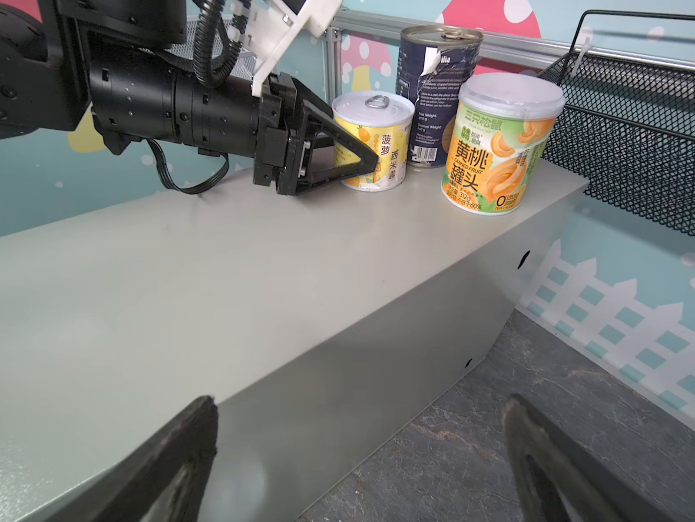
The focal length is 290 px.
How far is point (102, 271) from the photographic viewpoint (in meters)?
0.212

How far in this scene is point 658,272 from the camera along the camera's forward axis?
0.432 metres

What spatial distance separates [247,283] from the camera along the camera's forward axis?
20.3cm

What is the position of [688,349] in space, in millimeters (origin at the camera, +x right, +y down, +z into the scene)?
(541, 130, 444)

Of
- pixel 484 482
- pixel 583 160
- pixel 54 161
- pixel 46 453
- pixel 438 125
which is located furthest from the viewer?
pixel 54 161

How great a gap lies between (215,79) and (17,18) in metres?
0.106

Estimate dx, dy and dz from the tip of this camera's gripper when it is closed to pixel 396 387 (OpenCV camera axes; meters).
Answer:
(0.050, 0.078, 0.217)

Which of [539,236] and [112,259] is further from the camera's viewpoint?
[539,236]

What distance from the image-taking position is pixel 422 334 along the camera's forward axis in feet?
0.863

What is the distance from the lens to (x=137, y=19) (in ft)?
0.571

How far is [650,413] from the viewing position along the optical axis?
46.9 cm

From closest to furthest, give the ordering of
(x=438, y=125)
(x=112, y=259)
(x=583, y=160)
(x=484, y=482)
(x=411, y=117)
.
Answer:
(x=112, y=259), (x=411, y=117), (x=438, y=125), (x=583, y=160), (x=484, y=482)

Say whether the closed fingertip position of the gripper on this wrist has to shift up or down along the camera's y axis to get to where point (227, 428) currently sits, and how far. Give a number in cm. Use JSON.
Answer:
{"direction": "down", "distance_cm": 4.0}

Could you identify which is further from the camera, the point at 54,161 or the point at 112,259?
the point at 54,161

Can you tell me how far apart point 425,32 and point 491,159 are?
0.449 ft

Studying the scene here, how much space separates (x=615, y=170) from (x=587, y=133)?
0.046 m

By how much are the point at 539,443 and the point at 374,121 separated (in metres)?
0.228

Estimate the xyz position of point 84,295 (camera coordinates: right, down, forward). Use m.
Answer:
(-0.170, 0.021, 0.198)

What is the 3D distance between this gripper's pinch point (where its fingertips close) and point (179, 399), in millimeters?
106

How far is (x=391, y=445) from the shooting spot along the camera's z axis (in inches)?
17.69

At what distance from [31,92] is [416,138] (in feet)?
0.921

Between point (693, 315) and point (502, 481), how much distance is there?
0.372 meters

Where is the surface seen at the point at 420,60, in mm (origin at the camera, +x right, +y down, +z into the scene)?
(64, -164, 246)

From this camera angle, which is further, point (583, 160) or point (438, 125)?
point (583, 160)

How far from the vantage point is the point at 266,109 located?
0.683 ft

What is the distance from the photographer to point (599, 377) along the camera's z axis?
51.1cm

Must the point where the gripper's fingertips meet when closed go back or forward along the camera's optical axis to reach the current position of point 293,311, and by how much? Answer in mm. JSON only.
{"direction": "forward", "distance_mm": 91}
